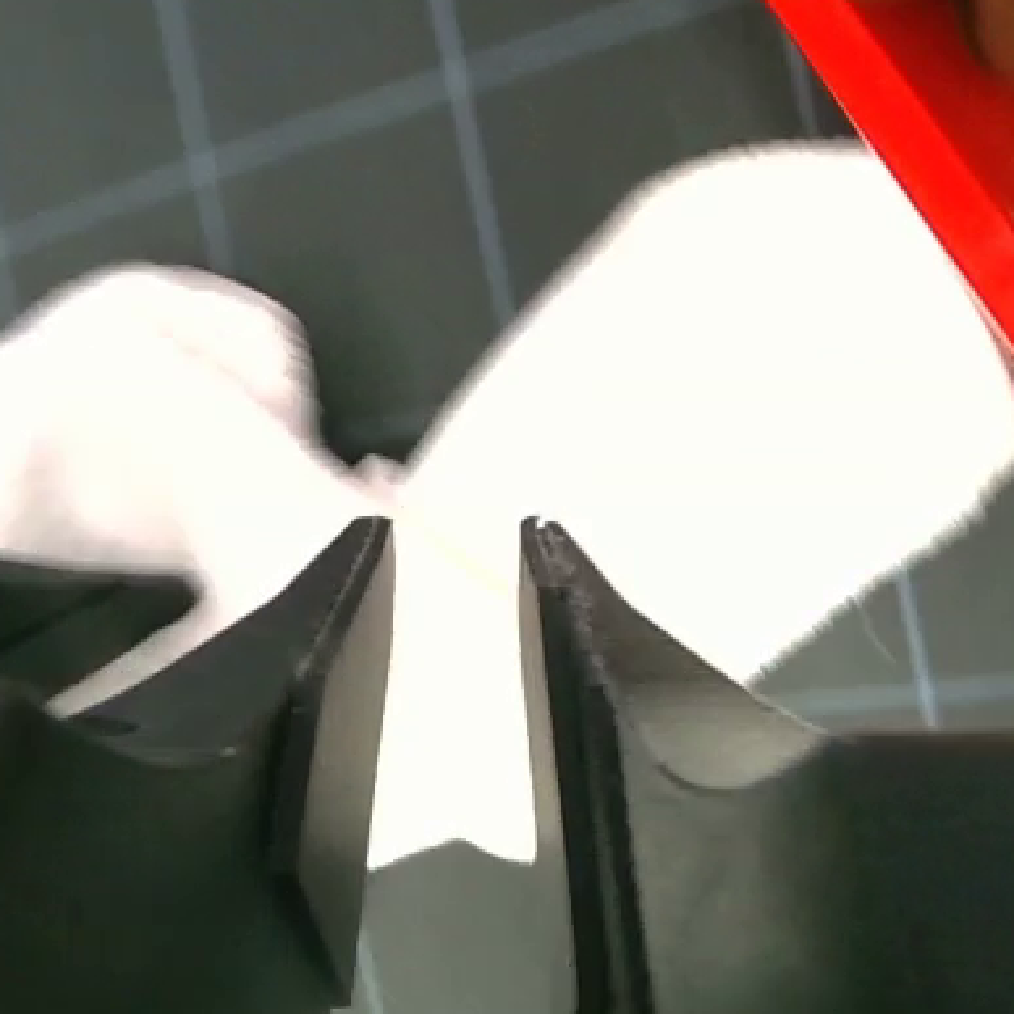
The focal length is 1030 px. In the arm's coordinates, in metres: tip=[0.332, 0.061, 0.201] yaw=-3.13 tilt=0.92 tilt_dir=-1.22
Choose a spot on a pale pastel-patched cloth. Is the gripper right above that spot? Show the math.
Pale pastel-patched cloth: pixel (755, 396)
Where the gripper would land: (689, 468)
Gap right in the picture ≈ 0.019 m
Gap up in the picture ≈ 0.021 m
Picture right, in the arm's axes = (cos(yaw), sin(yaw)) = (cos(-3.13), sin(-3.13)) = (-1.000, -0.012)
Picture up, in the arm's axes = (-sin(yaw), cos(yaw)) = (0.012, -1.000)
Move = gap right × picture right + gap up × picture up = 0.019 × (-1.000, -0.012) + 0.021 × (0.012, -1.000) = (-0.019, -0.021) m
Target = tip + move = (0.332, 0.061) + (-0.019, -0.021) = (0.313, 0.040) m
Distance to move = √((-0.019)² + (-0.021)²) = 0.028 m
Lined up (within 0.02 m)? 0.028 ≥ 0.02, so no
